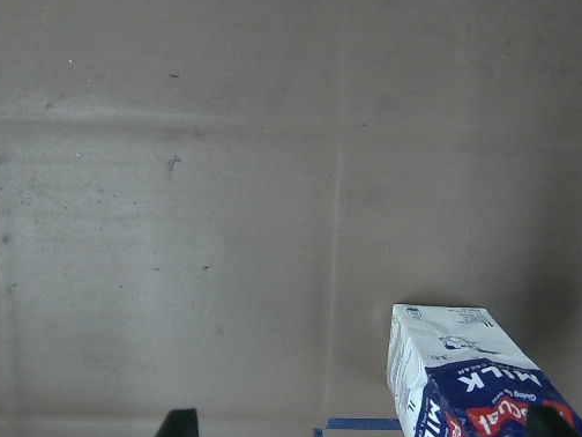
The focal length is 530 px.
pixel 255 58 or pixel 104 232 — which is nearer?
pixel 255 58

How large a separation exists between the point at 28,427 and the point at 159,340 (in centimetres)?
13.2

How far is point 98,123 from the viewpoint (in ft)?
1.291

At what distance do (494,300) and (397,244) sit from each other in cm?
9.1

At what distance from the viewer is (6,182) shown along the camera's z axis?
0.403m

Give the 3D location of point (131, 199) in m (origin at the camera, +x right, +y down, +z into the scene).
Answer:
(-0.118, -0.014, 0.404)

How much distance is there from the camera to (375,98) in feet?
1.269

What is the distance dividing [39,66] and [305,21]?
19.0 centimetres

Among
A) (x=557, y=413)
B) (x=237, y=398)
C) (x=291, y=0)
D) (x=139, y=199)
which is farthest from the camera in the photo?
(x=237, y=398)

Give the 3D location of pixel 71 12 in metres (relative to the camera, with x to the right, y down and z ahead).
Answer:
(-0.152, -0.143, 0.380)

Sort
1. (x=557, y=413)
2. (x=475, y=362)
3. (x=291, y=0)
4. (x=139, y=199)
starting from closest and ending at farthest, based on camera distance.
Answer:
(x=557, y=413) → (x=475, y=362) → (x=291, y=0) → (x=139, y=199)

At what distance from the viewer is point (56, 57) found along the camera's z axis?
0.386 m

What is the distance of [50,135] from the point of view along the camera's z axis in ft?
1.300

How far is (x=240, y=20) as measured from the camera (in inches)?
14.90

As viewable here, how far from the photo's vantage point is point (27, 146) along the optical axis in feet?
1.305

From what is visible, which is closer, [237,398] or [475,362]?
[475,362]

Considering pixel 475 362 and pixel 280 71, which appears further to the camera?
pixel 280 71

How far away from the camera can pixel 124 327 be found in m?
0.423

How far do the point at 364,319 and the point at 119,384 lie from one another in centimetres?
20.1

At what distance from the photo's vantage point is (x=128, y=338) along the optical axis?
42.4 cm

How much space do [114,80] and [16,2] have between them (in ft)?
0.269

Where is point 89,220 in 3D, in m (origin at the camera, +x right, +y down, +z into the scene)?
(-0.150, 0.001, 0.407)

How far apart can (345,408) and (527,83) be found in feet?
0.949
